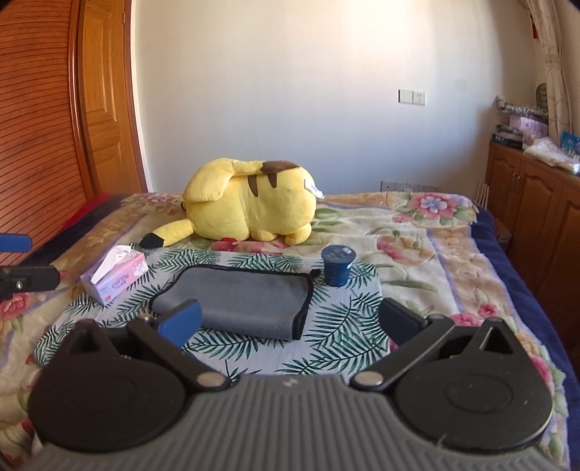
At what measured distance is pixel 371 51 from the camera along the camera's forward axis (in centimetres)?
124.9

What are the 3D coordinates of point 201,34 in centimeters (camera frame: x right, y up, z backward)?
(-59.8, 134.4, -132.2)

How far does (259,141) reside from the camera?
1652 millimetres

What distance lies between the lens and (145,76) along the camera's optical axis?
4.905 ft

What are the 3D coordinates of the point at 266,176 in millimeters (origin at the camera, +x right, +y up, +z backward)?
(-67, 167, -711)

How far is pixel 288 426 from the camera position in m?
0.04

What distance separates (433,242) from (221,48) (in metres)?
1.64

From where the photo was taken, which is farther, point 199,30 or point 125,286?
point 199,30

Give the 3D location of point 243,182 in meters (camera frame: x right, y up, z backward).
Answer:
(-0.134, 0.156, -0.724)

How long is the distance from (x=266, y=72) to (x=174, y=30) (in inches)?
31.08

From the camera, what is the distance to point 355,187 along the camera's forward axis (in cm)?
168.3

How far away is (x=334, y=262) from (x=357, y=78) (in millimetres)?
1338

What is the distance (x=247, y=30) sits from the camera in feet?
4.22

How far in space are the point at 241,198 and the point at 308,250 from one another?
0.747ft

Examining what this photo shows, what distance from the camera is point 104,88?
4.126 ft

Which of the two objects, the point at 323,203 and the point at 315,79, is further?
the point at 315,79

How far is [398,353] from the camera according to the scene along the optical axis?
0.07m

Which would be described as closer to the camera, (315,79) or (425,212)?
(425,212)

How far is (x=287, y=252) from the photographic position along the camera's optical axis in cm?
69.7

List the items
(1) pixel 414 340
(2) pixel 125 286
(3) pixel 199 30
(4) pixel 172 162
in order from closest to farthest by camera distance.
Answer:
1. (1) pixel 414 340
2. (2) pixel 125 286
3. (3) pixel 199 30
4. (4) pixel 172 162

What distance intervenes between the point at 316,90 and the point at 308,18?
48.9 centimetres

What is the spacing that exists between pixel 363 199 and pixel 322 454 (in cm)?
94.2

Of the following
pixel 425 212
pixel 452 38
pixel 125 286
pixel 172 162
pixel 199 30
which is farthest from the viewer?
pixel 172 162
